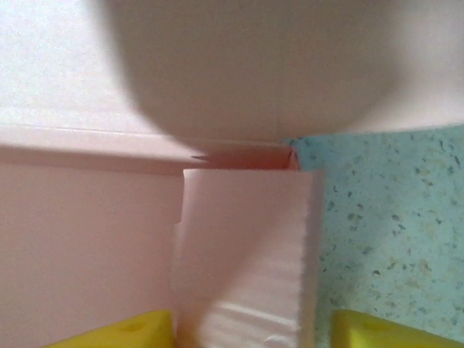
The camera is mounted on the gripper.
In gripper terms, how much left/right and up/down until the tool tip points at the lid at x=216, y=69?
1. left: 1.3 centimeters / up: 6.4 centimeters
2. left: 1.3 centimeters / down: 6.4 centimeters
1
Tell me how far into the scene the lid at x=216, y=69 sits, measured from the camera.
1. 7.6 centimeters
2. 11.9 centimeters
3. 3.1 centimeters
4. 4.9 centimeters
2
